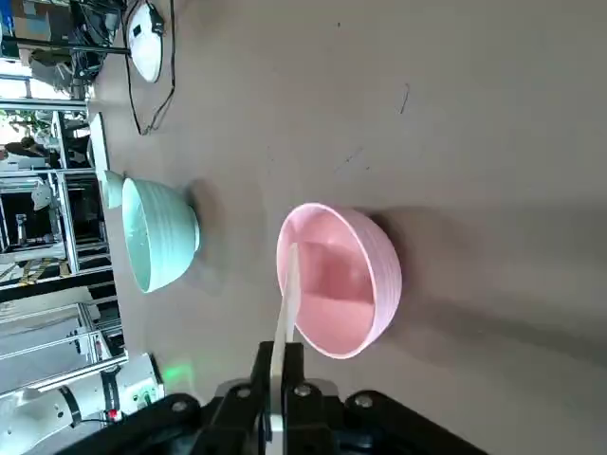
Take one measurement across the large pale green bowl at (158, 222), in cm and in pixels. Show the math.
Actual span ≈ 16.6 cm
Opposite edges: (154, 182), (170, 282)
Apparent span = sqrt((170 - 154)^2 + (282 - 182)^2) = 101 px
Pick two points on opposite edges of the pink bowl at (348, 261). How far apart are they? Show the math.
Actual span ≈ 10.9 cm
Opposite edges: (307, 204), (370, 342)
Apparent span = sqrt((370 - 307)^2 + (342 - 204)^2) = 152 px
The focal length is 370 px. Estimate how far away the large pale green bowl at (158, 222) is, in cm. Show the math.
Depth = focal length * actual span / apparent span = 370 * 16.6 / 101 = 60.8 cm
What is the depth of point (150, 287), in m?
0.593
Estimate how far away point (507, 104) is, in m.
0.208
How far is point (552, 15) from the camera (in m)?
0.185
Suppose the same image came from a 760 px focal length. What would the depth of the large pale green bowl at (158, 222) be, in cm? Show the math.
Depth = focal length * actual span / apparent span = 760 * 16.6 / 101 = 124.9 cm
